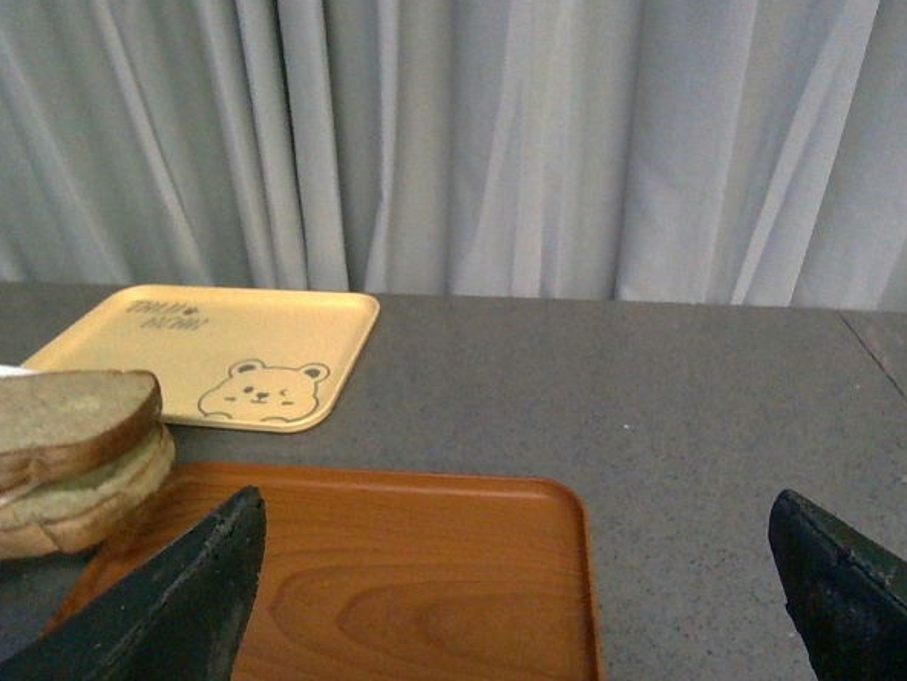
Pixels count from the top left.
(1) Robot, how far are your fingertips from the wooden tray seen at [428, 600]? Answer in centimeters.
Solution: 28.4 cm
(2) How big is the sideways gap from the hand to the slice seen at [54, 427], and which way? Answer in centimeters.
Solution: 24.6 cm to the left
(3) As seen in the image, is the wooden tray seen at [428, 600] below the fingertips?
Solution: yes
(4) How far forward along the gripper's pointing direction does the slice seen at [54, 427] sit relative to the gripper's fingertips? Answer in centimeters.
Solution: 20.7 cm
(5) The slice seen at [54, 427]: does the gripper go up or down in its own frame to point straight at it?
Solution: down
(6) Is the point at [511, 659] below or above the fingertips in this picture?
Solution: below
